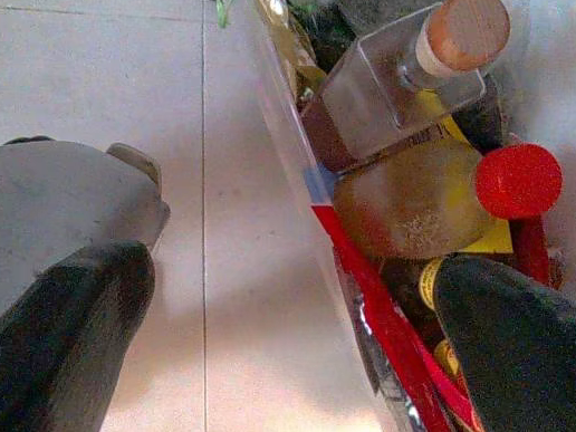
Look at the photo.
What's the straight distance from the spot at pixel column 8, row 76 over to the spot at pixel column 109, row 285 (metres)? Format: JSON -> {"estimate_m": 0.555}
How far is the spot at pixel column 109, row 285 from where the picture was taken (metres)? Format: JSON -> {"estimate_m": 0.076}
So is the spot at pixel column 99, row 105 further from the camera than 1 m, would you say? Format: JSON -> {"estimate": false}
How far is it from the spot at pixel column 99, row 105 over to the spot at pixel column 255, row 229 (metres)? Format: JSON -> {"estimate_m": 0.242}
Any idea how far the spot at pixel column 147, row 389 is from the spot at pixel column 262, row 310 (metres)? Format: JSON -> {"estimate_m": 0.166}
Which is the more distant of the spot at pixel column 147, row 389 and the spot at pixel column 88, row 384? Format: JSON -> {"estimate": "spot at pixel column 147, row 389"}
If I'm looking through this camera, how far away is the spot at pixel column 8, row 76 (metres)? Format: JSON -> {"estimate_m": 0.510}
Work out how far the spot at pixel column 262, row 310 is from the camera's viewpoint. Measure in metres. Format: JSON -> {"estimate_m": 0.562}
